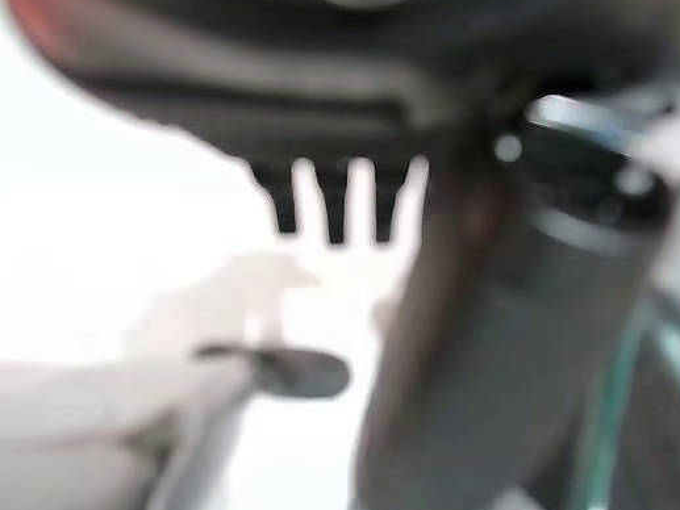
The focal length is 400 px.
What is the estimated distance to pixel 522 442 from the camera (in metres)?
0.067

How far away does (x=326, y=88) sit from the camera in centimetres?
5.0

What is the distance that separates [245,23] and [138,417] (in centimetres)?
19.3

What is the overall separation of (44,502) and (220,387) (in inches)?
7.22

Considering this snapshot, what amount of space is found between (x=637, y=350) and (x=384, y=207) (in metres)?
0.112

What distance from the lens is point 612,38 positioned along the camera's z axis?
4.1 centimetres

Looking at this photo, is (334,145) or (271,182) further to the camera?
(271,182)

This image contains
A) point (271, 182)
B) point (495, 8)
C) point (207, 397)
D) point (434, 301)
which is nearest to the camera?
point (495, 8)

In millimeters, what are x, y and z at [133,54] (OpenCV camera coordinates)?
(-23, -23, 49)

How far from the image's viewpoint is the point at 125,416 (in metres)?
0.191

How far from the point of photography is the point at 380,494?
0.296 feet

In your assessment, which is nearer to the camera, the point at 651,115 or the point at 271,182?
the point at 651,115

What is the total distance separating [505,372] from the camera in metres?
0.060

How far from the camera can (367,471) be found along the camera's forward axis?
0.091 metres

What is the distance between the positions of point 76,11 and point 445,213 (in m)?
0.051

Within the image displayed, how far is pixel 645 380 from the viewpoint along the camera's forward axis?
138 millimetres

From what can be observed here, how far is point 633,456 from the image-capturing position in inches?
5.31

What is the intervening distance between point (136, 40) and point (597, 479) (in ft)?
0.458

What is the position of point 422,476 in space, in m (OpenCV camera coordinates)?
(0.017, 0.046, 0.080)

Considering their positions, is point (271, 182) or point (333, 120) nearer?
point (333, 120)

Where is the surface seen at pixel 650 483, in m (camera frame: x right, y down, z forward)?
(0.084, 0.062, 0.099)

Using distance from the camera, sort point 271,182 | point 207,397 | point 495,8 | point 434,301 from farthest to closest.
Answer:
point 207,397 > point 271,182 > point 434,301 > point 495,8

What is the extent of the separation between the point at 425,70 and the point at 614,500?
4.71 inches
